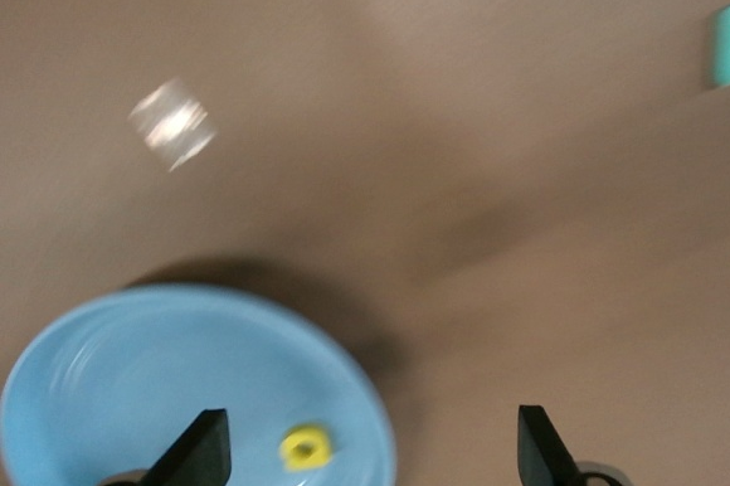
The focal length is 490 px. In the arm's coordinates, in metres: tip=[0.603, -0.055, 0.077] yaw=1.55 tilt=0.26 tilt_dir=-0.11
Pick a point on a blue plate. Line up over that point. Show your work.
Blue plate: pixel (116, 378)
Going straight down, the gripper lands at: (389, 300)
Error right in the picture: about -0.144 m
Error up in the picture: about -0.042 m
Picture right, in the arm's axes = (cos(yaw), sin(yaw)) = (cos(1.55), sin(1.55)) = (0.021, 1.000)
Picture up, in the arm's axes = (-sin(yaw), cos(yaw)) = (-1.000, 0.021)
Move = error right * picture right + error up * picture up = -0.144 * (0.021, 1.000) + (-0.042) * (-1.000, 0.021) = (0.039, -0.145) m
New position = tip + move = (0.603, -0.055) + (0.039, -0.145) = (0.642, -0.200) m
Distance to move = sqrt(0.039^2 + (-0.145)^2) = 0.150 m
Lined up already (within 0.02 m)? 0.150 >= 0.02, so no
